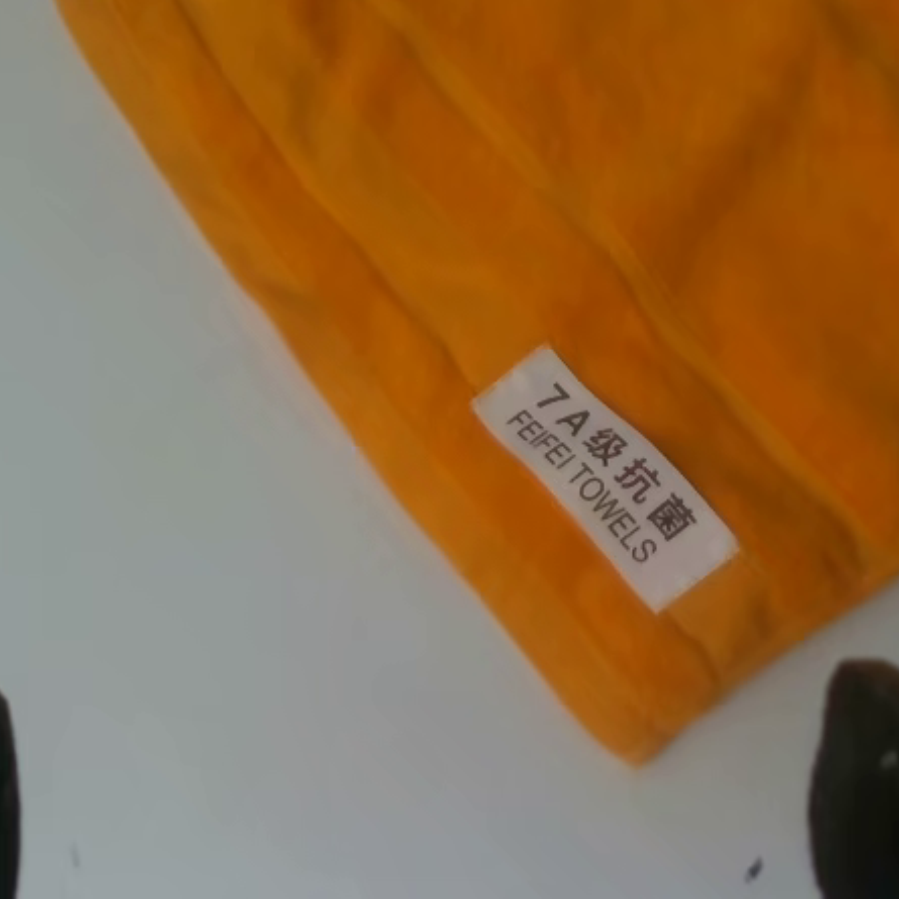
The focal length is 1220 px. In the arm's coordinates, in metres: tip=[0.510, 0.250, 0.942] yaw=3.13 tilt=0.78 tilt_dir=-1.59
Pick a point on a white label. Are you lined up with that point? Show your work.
White label: at (605, 473)
Where the gripper would land if lowered straight down: (374, 833)
Gap right in the picture ≈ 0.065 m
Gap up in the picture ≈ 0.093 m
Picture right, in the arm's axes = (cos(yaw), sin(yaw)) = (cos(3.13), sin(3.13)) = (-1.000, 0.012)
Picture up, in the arm's axes = (-sin(yaw), cos(yaw)) = (-0.012, -1.000)
Move = gap right × picture right + gap up × picture up = 0.065 × (-1.000, 0.012) + 0.093 × (-0.012, -1.000) = (-0.066, -0.092) m
New position = tip + move = (0.510, 0.250) + (-0.066, -0.092) = (0.444, 0.158) m
Distance to move = √((-0.066)² + (-0.092)²) = 0.113 m
Lined up (within 0.02 m)? 0.113 ≥ 0.02, so no
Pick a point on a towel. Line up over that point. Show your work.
Towel: at (681, 170)
Where the gripper would land if lowered straight down: (374, 833)
Gap right in the picture ≈ 0.097 m
Gap up in the picture ≈ 0.193 m
Picture right, in the arm's axes = (cos(yaw), sin(yaw)) = (cos(3.13), sin(3.13)) = (-1.000, 0.012)
Picture up, in the arm's axes = (-sin(yaw), cos(yaw)) = (-0.012, -1.000)
Move = gap right × picture right + gap up × picture up = 0.097 × (-1.000, 0.012) + 0.193 × (-0.012, -1.000) = (-0.099, -0.192) m
New position = tip + move = (0.510, 0.250) + (-0.099, -0.192) = (0.411, 0.058) m
Distance to move = √((-0.099)² + (-0.192)²) = 0.216 m
Lined up already (within 0.02 m)? 0.216 ≥ 0.02, so no
